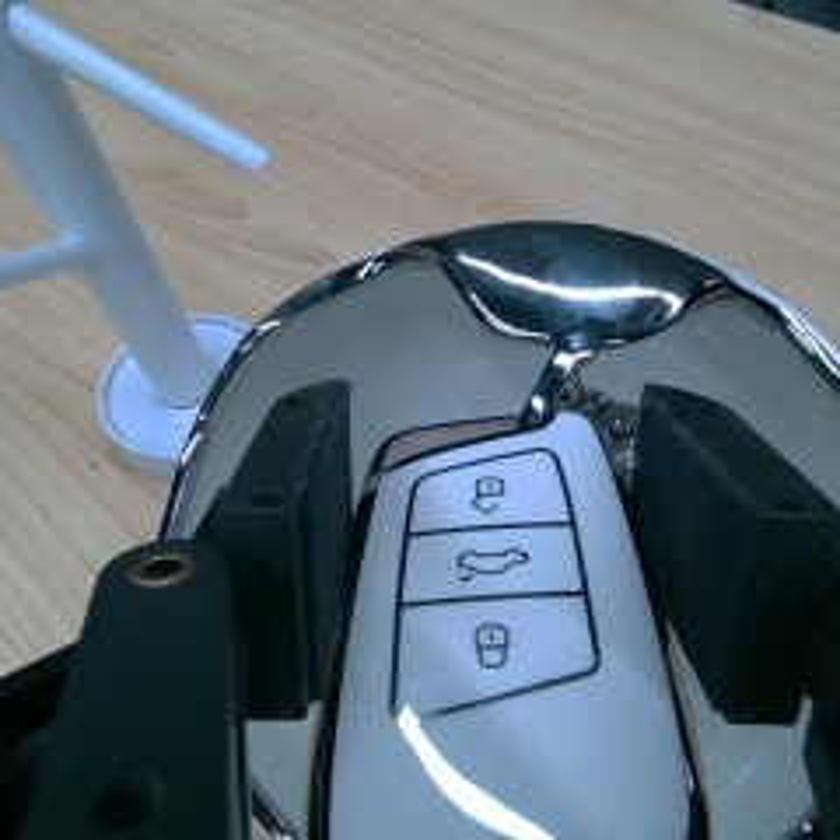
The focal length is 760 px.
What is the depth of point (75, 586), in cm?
23.1
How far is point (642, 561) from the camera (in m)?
0.095
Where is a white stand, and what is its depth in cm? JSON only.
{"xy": [8, 50], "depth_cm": 14.8}
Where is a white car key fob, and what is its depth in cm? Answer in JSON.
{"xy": [502, 726], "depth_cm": 8.0}
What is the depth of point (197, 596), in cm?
6.6
